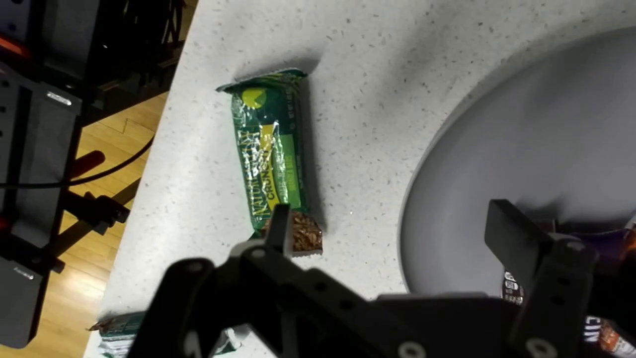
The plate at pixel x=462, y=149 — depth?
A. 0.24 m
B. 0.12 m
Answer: A. 0.24 m
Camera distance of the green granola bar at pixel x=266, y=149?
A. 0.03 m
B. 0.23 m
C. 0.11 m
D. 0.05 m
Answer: B. 0.23 m
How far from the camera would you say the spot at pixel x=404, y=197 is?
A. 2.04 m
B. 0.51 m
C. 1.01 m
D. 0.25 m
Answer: D. 0.25 m
